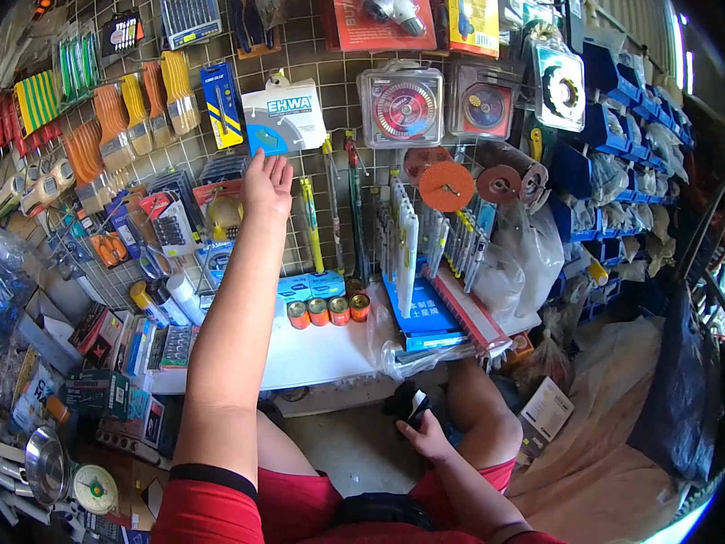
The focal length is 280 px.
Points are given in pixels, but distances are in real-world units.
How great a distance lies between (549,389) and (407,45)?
840 mm

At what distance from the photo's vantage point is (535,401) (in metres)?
0.600

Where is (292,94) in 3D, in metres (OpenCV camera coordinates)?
(-0.119, -0.315, 0.411)

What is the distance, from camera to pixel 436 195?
51.4 cm

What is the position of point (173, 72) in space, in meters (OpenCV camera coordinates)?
(-0.318, -0.351, 0.306)

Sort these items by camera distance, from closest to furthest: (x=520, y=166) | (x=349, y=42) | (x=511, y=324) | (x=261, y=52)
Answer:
1. (x=349, y=42)
2. (x=261, y=52)
3. (x=520, y=166)
4. (x=511, y=324)

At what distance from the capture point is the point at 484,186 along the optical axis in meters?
0.519

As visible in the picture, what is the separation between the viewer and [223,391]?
0.260 meters

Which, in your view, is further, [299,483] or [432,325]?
[432,325]

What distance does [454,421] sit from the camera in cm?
65.6

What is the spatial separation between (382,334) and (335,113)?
1.762ft

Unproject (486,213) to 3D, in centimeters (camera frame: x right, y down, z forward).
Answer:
(31.4, -14.8, 64.6)

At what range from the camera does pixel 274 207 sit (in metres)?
0.358

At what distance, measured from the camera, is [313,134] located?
475 mm

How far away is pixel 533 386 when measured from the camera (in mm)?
642

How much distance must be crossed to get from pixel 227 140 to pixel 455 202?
453mm

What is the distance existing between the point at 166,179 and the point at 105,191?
0.482ft

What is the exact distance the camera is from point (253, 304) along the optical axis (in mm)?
307

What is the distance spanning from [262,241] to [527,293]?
70.4 cm

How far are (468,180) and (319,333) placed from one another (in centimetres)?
54.5

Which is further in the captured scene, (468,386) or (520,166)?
(468,386)

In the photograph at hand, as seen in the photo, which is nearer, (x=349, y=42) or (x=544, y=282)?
(x=349, y=42)

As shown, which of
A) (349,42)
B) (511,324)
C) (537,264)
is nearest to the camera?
(349,42)
